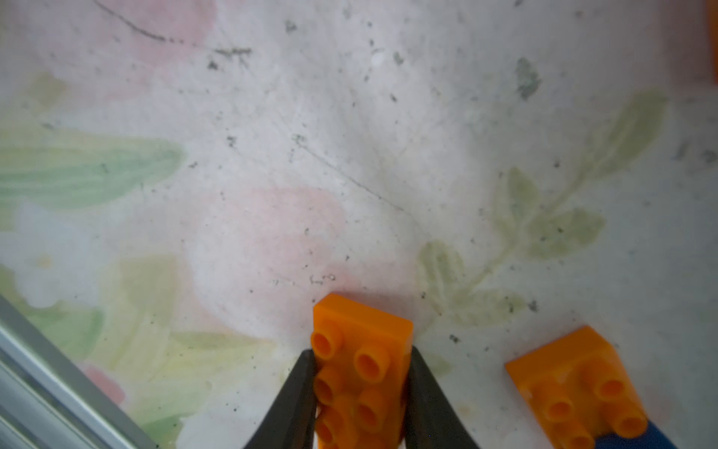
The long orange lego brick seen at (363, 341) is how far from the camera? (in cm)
The depth is 7.7 cm.

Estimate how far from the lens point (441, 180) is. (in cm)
Around 7.8 cm.

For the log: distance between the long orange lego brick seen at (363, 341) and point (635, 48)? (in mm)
Roughly 105 mm in a straight line.

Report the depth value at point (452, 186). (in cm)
I'd say 7.8 cm.

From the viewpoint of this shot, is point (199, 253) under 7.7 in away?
Yes

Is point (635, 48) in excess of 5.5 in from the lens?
No

